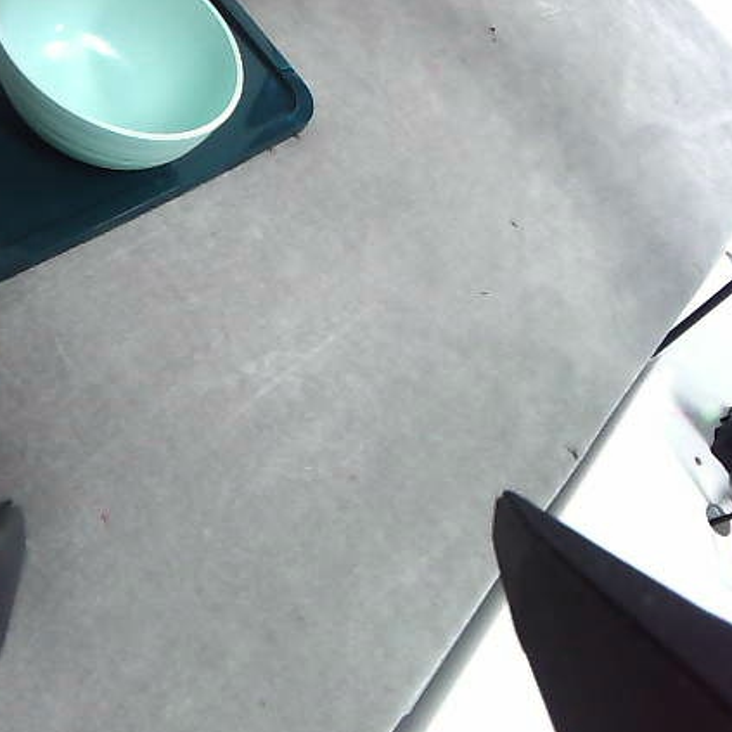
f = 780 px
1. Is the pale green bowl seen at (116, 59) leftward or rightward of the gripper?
Relative to the gripper, the pale green bowl is on the left.
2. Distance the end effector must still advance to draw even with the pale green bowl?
Along where the gripper points, the separation between its tips and the pale green bowl is 34.6 cm.
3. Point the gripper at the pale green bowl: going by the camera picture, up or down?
Pointing the TCP at the pale green bowl means moving it in the image up.
